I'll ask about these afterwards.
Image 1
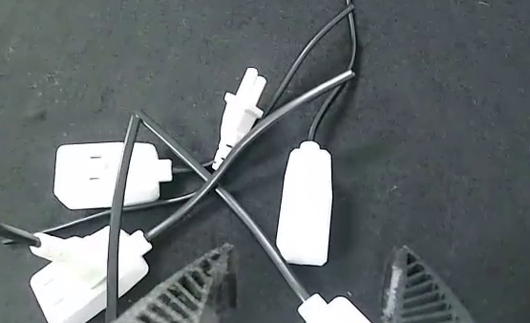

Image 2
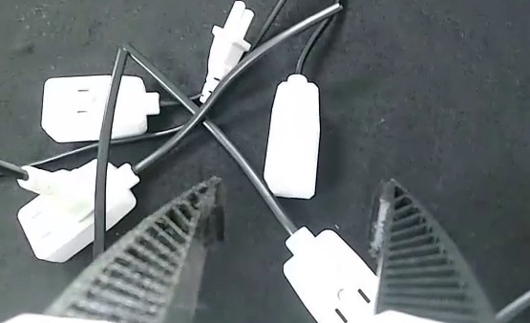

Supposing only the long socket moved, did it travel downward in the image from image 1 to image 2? no
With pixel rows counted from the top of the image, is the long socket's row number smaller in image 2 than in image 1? yes
